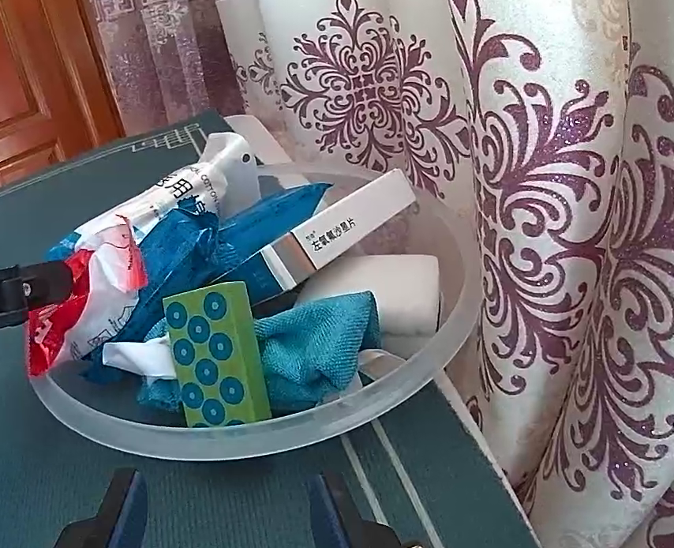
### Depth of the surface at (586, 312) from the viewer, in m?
0.147 m

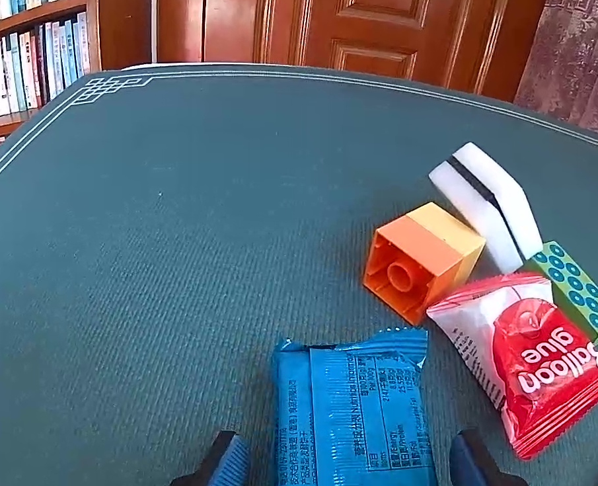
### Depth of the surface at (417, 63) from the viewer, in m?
0.836 m

